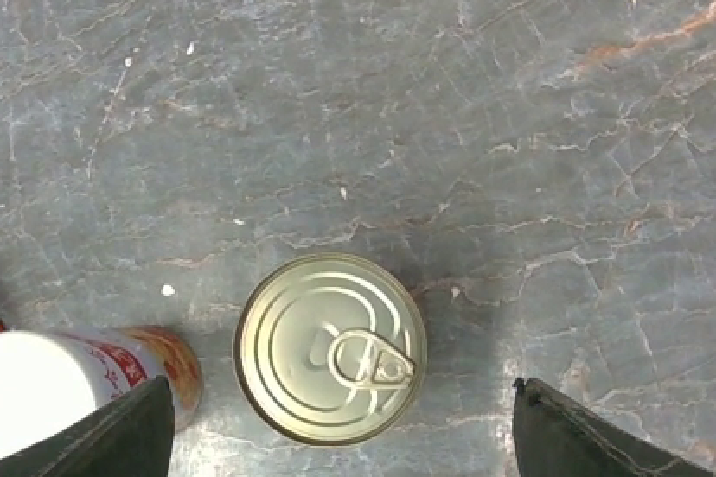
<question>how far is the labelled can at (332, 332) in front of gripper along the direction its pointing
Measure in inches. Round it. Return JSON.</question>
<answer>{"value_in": 3}</answer>
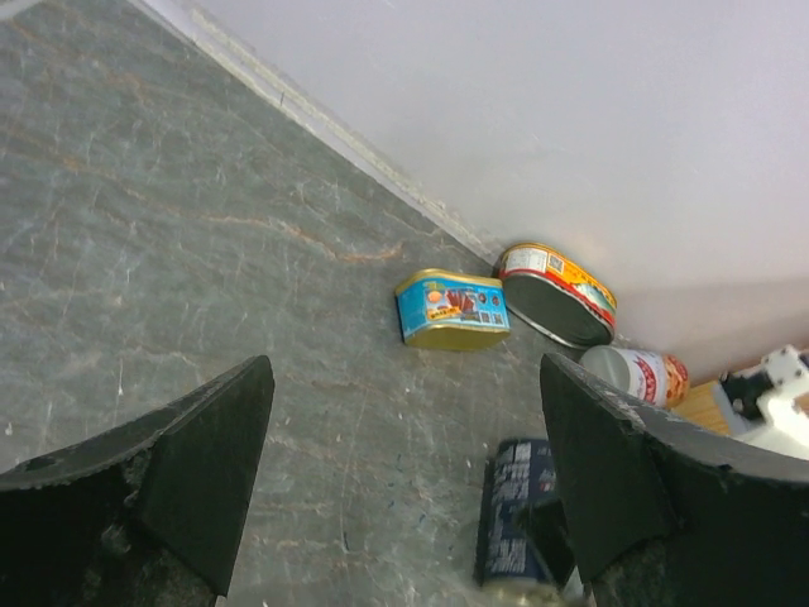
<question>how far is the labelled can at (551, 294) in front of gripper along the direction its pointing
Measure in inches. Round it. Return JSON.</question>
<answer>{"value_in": 9}</answer>
